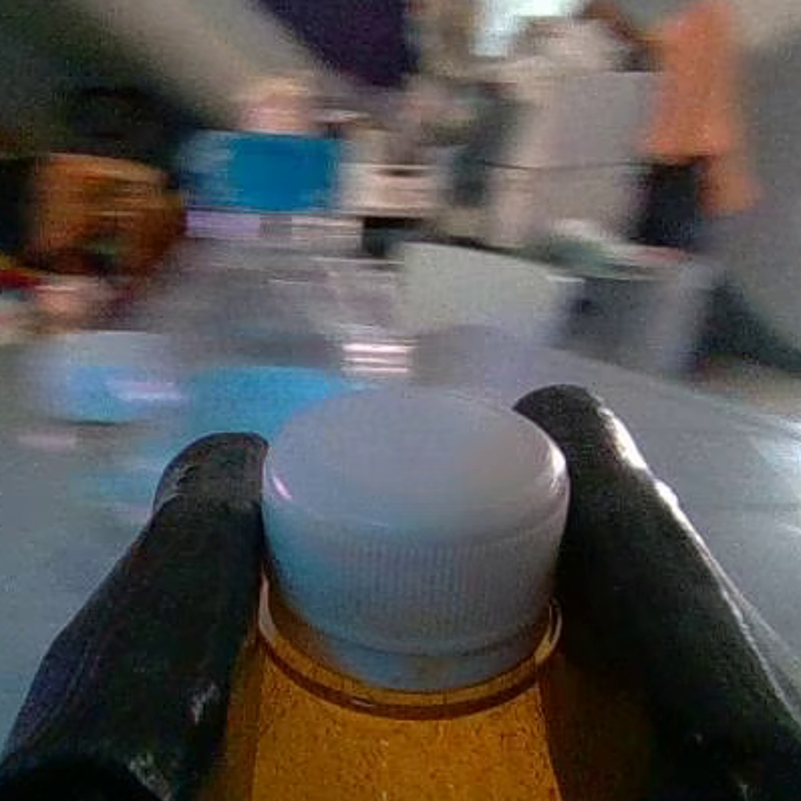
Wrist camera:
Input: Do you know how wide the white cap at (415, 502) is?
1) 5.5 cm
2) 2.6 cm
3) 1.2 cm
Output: 2
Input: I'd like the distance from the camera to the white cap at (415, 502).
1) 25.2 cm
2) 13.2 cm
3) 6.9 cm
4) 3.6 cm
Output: 3
